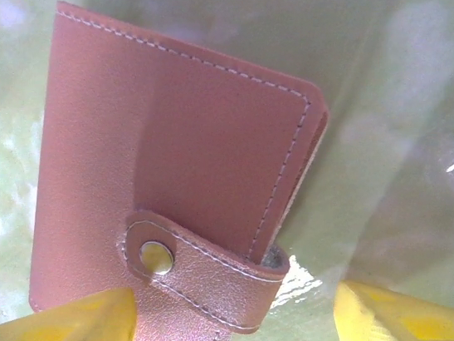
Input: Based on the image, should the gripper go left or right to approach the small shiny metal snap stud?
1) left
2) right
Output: 1) left
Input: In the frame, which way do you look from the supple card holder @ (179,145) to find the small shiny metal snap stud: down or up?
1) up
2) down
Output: 2) down
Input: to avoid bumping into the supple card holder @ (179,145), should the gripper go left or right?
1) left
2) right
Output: 2) right
